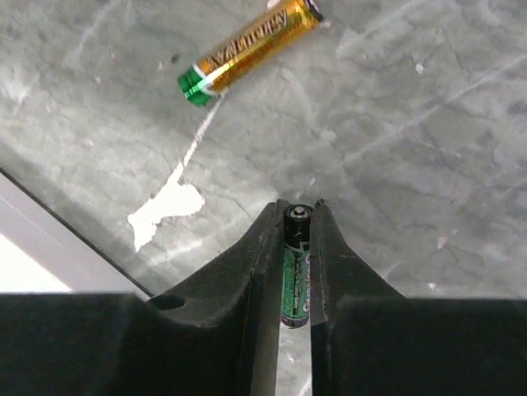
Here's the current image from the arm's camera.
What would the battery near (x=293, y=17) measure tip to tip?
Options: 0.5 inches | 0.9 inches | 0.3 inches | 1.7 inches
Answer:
1.7 inches
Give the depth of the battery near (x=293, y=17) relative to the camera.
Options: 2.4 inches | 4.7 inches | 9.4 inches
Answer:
4.7 inches
